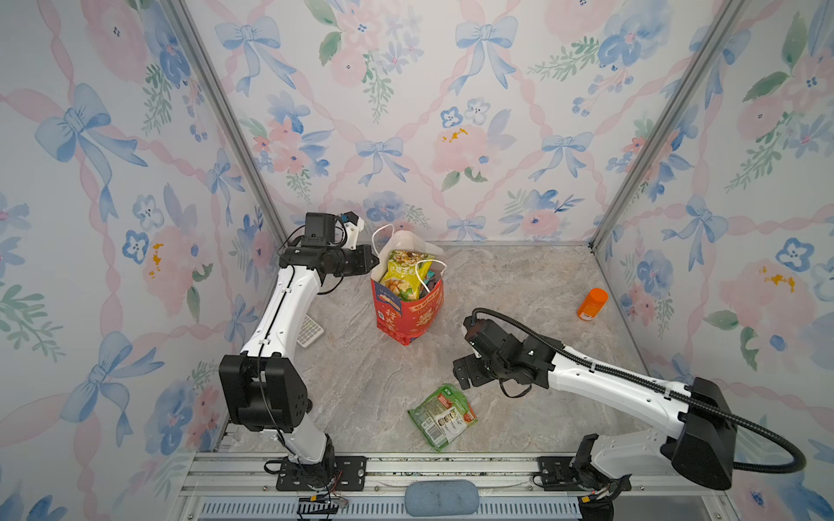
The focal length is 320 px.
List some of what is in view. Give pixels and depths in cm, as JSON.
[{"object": "green snack bag barcode", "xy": [445, 414], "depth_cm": 82.9}, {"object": "white scientific calculator", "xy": [311, 331], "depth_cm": 97.9}]
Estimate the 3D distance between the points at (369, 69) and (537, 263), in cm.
81.1
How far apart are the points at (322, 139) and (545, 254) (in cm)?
85.6
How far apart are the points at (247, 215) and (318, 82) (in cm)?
45.6
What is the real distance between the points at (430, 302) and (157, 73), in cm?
75.7
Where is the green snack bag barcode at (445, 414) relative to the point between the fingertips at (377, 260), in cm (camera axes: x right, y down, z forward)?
17.4, 39.5, -0.8
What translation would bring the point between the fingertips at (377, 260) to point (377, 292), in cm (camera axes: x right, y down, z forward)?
-0.1, 8.2, -0.2
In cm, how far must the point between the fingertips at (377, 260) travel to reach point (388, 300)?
10.6
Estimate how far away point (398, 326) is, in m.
0.905
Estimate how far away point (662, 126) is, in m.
0.892
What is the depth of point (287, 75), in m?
0.825
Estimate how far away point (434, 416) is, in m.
0.822
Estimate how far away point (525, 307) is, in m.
1.055
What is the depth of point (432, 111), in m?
0.906
